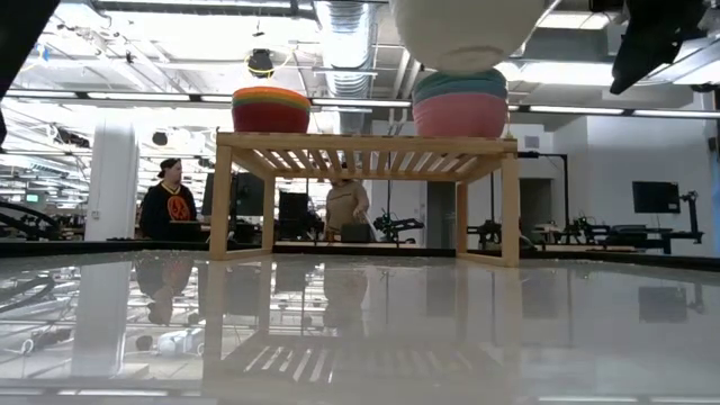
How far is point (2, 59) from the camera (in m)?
0.358
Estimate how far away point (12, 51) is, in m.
0.361
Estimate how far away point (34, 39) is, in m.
0.369
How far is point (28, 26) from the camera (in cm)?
35.9
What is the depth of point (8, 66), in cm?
36.6
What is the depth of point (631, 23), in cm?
37.1
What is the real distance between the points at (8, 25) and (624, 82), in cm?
64.4
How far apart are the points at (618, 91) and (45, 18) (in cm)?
61.8
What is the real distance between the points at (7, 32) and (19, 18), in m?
0.017
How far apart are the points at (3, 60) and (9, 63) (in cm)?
0.5
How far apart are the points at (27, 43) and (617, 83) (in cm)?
63.5
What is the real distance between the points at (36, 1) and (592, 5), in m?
0.603
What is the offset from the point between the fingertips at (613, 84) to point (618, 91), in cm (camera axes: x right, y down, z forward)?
1.7, 0.2, 1.7
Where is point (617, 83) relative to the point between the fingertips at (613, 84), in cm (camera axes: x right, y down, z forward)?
1.7, -0.7, 1.9
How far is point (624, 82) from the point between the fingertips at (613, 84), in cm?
2.9
